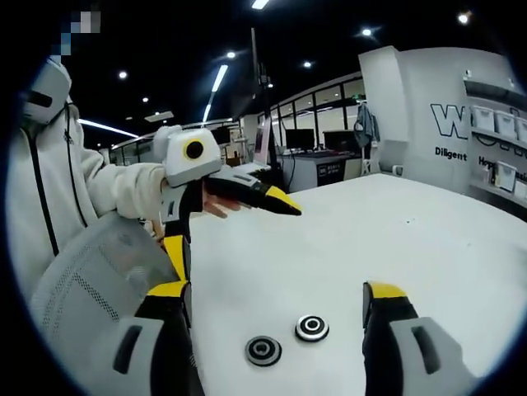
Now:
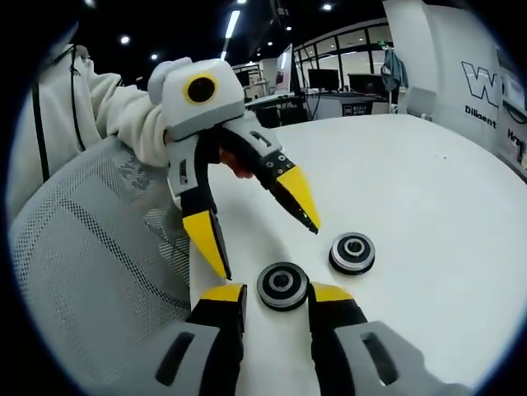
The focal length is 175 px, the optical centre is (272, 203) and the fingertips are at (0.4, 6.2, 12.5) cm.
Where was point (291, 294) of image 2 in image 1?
[269, 356]
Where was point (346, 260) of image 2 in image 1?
[306, 333]
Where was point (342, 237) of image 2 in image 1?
[303, 318]
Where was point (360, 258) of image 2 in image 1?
[316, 331]
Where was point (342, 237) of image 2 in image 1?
[304, 318]
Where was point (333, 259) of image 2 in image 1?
[297, 332]
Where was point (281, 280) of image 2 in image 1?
[261, 348]
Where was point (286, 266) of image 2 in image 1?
[264, 338]
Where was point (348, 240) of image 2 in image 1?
[308, 320]
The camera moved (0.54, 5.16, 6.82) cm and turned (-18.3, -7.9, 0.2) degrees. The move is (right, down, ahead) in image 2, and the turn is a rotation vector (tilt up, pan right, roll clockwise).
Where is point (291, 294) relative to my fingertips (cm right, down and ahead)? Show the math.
In image 1: (269, 356)
Lens distortion: too large to triangulate
Depth ~ 12.2 cm
Right of the camera ~ 1.5 cm
Down from the camera ~ 7.1 cm
From the fingertips = (right, down, depth) - fingertips = (1.5, 7.1, 12.2) - (0.4, 6.2, 12.5) = (1.1, 0.9, -0.3) cm
Would closing now pinch that exact spot? yes
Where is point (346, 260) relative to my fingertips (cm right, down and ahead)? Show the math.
In image 1: (306, 333)
Lens distortion: noticeable, but triangulation still works here
Without the rotation = (306, 333) rotated by (18.3, 7.9, -0.2) degrees = (325, 263)
Shift in x = 325 - 346 = -21 px
Pixels from centre = 325 - 272 = 53 px
Depth = (focal length * move right - pixels from centre * move ahead) / shift = (175 * 0.54 - 53 * 6.82) / (-21) = (94.5 - 361.46) / (-21) = -266.96 / (-21) = 12.7 cm
Right of the camera ~ 6.0 cm
Down from the camera ~ 4.6 cm
From the fingertips = (right, down, depth) - fingertips = (6.0, 4.6, 12.7) - (0.4, 6.2, 12.5) = (5.6, -1.6, 0.2) cm
Would closing now pinch that exact spot? no
